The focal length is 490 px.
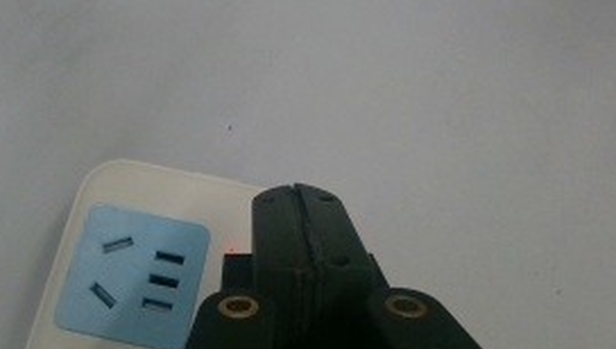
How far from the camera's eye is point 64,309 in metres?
0.117

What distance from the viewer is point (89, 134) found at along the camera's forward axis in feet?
0.546

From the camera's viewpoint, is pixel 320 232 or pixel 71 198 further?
pixel 71 198

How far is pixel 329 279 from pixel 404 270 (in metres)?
0.095

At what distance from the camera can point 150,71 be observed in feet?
0.591

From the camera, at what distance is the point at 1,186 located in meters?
0.154

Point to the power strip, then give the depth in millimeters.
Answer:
[107, 189], 131 millimeters

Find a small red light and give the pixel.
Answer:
(232, 254)

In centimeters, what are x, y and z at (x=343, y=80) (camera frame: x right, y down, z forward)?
(1.3, -3.6, 19.3)

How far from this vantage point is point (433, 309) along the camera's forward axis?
0.073 m

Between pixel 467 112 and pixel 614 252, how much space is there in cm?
7.0

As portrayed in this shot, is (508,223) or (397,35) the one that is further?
(397,35)

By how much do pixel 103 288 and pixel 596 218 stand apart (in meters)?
0.170

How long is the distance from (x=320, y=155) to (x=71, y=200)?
0.289ft

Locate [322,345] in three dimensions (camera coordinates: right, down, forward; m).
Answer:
(0.002, 0.027, 0.078)

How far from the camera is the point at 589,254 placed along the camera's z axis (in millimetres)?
182

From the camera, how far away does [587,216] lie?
0.188 metres

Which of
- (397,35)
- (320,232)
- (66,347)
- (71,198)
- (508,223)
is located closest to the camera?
(320,232)

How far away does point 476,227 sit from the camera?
179mm
